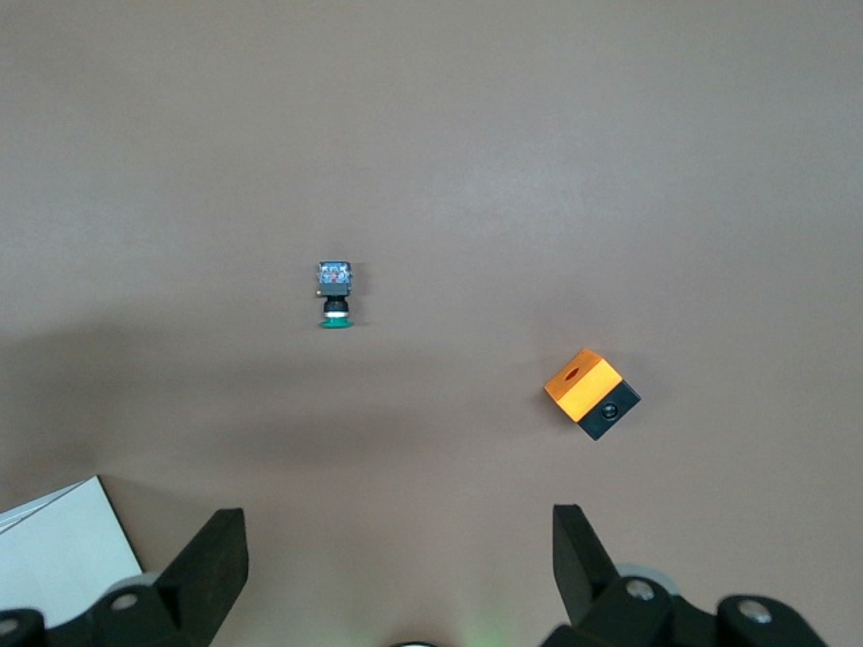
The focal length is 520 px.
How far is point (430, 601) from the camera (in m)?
0.697
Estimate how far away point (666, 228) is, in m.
0.626
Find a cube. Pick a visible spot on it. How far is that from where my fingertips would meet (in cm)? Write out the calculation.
Where the fingertips would meet: at (400, 515), depth: about 16.4 cm
Cube: at (588, 390), depth: about 57.5 cm
Forward = object depth - fingertip depth = 57.5 - 16.4 = 41.1 cm
Right of the fingertips: about 18.1 cm
Down from the fingertips: about 1.2 cm
Total distance = sqrt(forward^2 + right^2 + down^2) = sqrt(41.1^2 + 18.1^2 + 1.2^2) = 44.9 cm
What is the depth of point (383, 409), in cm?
66.1
